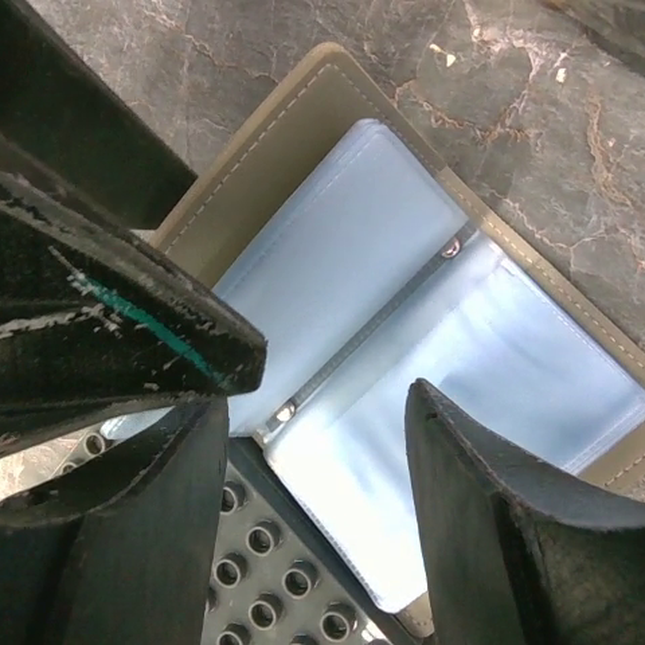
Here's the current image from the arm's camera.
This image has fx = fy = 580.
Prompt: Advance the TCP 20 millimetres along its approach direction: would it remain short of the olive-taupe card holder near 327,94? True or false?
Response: true

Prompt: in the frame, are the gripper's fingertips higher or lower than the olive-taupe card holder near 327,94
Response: lower

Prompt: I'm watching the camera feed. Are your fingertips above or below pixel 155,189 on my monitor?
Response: below

